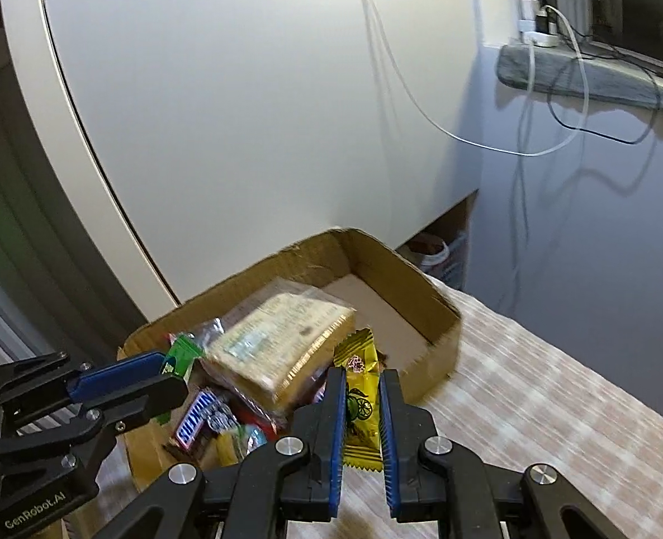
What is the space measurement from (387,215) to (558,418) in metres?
0.41

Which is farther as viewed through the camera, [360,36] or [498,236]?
[498,236]

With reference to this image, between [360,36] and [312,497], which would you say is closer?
[312,497]

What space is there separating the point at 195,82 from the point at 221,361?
259 mm

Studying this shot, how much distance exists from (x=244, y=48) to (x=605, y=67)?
0.52 metres

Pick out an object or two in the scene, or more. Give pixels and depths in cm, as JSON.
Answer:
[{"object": "yellow candy", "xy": [358, 405], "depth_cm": 10.9}, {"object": "large wrapped biscuit pack", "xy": [279, 339], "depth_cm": 24.8}]

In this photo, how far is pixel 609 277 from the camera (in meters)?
0.52

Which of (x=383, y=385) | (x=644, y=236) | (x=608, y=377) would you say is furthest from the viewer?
(x=608, y=377)

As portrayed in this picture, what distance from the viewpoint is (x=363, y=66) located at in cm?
39.2

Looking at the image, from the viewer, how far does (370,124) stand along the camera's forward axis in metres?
0.45

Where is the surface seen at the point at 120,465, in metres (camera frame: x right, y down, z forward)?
(-0.203, 0.177, 0.240)

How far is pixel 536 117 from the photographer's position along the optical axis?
49.9cm

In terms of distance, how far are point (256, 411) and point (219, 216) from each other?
226 mm

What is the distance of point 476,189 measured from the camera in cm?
69.8

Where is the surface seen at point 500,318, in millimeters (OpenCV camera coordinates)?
(155, 44, 289)

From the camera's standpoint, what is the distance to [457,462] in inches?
2.65

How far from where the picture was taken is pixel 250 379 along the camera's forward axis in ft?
0.72

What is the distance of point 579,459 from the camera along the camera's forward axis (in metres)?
0.17
